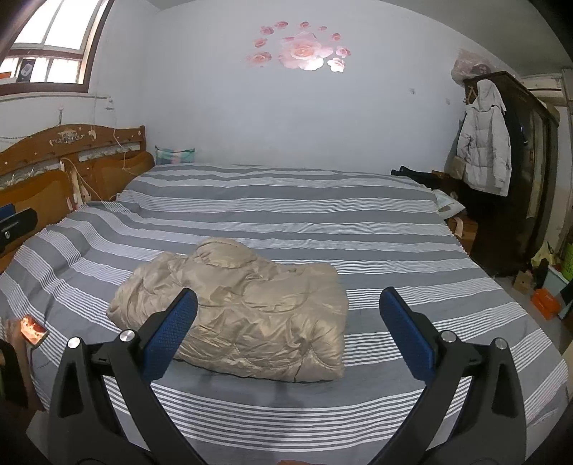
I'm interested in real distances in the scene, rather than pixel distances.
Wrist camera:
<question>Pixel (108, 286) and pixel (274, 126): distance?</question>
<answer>1.57 m</answer>
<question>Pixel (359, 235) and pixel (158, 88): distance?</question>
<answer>2.08 m</answer>
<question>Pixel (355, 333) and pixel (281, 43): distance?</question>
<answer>2.00 m</answer>
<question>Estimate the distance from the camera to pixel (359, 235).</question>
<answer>0.97 m</answer>
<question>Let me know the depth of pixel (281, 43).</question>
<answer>1.35 m</answer>
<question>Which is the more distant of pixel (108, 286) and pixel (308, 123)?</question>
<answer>pixel (308, 123)</answer>
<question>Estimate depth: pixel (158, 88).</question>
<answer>1.48 m</answer>
